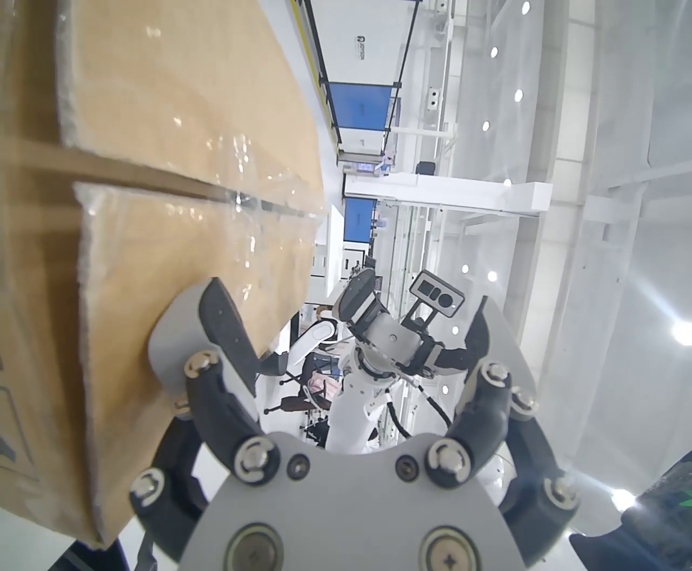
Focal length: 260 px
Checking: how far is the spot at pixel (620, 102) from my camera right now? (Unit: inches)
193.1 inches
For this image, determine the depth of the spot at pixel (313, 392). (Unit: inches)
116.7 inches
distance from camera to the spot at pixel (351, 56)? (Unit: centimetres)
304.2 centimetres
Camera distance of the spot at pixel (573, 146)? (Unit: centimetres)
610.1 centimetres
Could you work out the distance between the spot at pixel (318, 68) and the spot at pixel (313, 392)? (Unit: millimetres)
4225 millimetres
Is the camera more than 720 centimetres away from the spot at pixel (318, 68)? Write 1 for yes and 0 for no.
0
